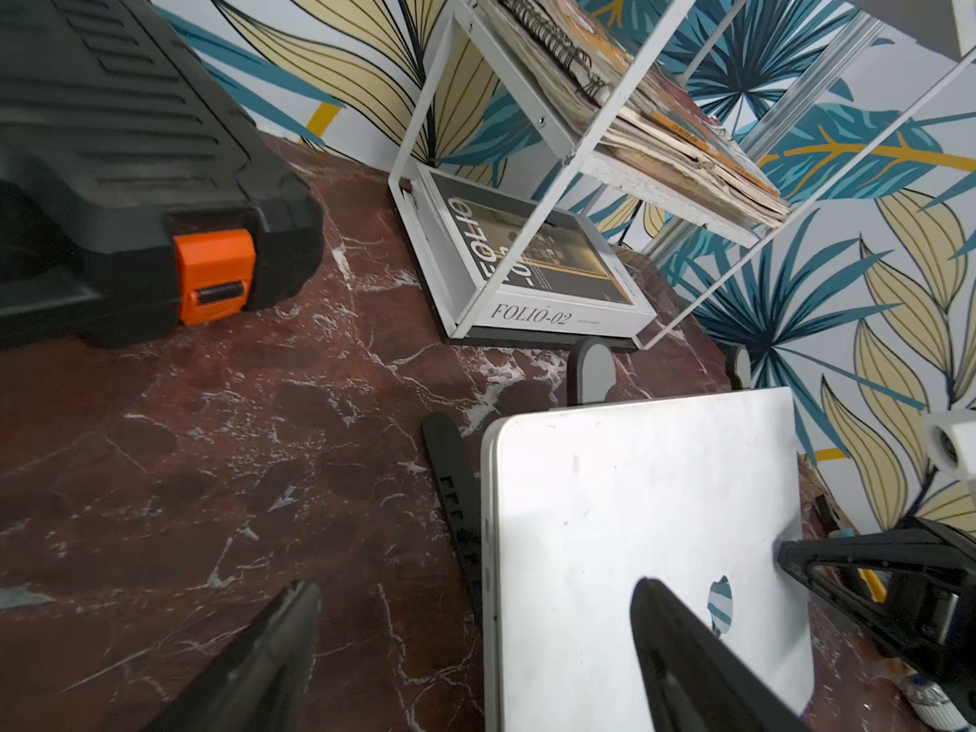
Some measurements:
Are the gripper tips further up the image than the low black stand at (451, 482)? No.
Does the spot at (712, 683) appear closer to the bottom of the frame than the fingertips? Yes.
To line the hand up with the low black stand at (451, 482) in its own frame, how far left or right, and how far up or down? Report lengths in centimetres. 1.3 cm to the left; 9.9 cm down.
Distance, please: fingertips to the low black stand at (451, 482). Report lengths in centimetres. 17.6 cm.
